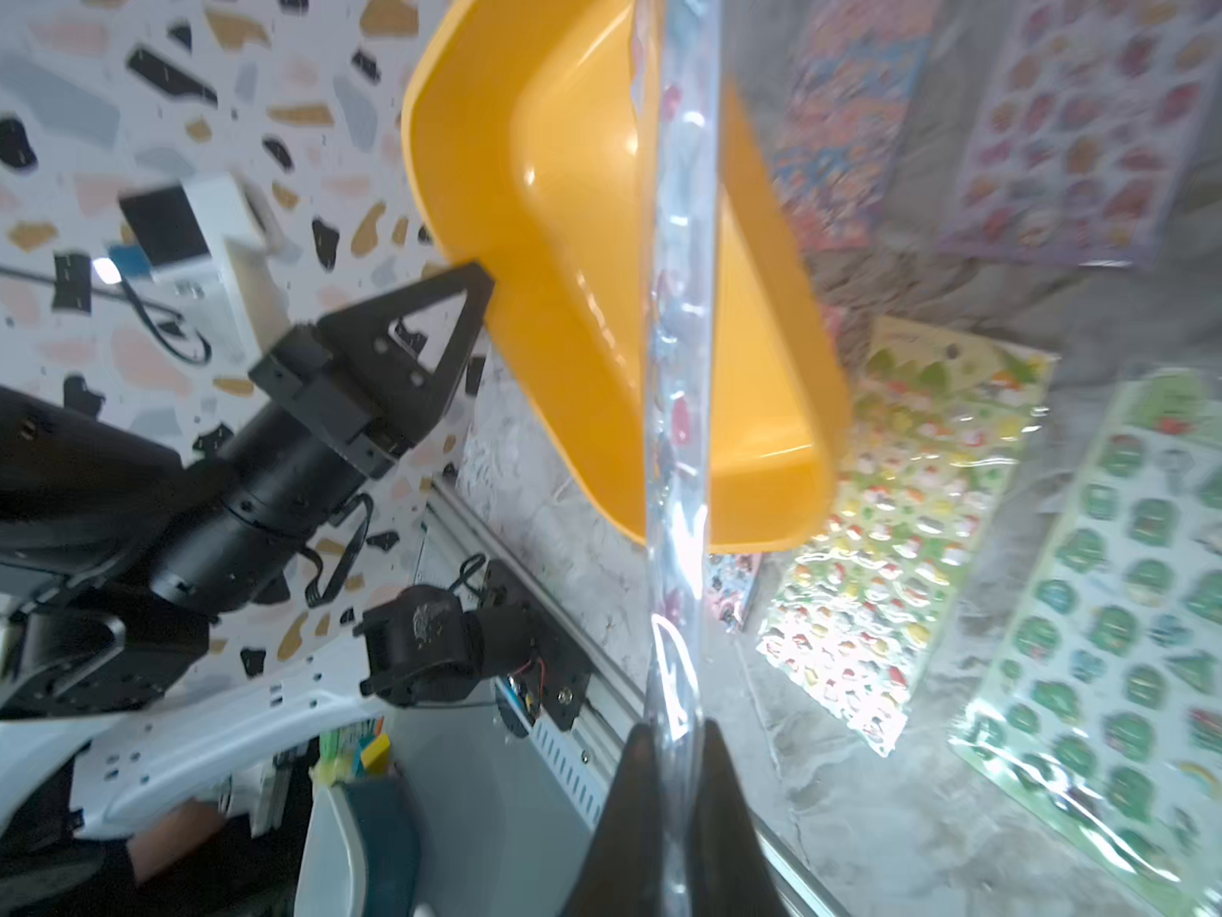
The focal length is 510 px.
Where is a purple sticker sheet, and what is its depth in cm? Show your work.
Position in the image: (1102, 87)
Opposite edges: (990, 84), (1187, 160)
Size in the image = sqrt((1187 - 990)^2 + (160 - 84)^2) = 211 px
Actual size ≈ 10.2 cm
Depth = focal length * actual size / size in the image = 510 * 10.2 / 211 = 24.7 cm
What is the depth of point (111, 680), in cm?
24.3
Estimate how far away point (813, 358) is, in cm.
21.6
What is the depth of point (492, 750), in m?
0.574
